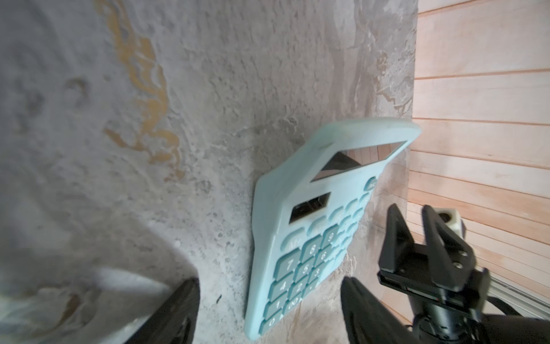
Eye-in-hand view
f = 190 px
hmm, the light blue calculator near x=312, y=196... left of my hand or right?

right

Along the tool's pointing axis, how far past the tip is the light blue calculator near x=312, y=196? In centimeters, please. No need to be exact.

2 centimeters

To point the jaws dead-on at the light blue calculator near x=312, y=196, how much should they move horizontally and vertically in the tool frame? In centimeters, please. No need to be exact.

right 2 centimeters and up 4 centimeters

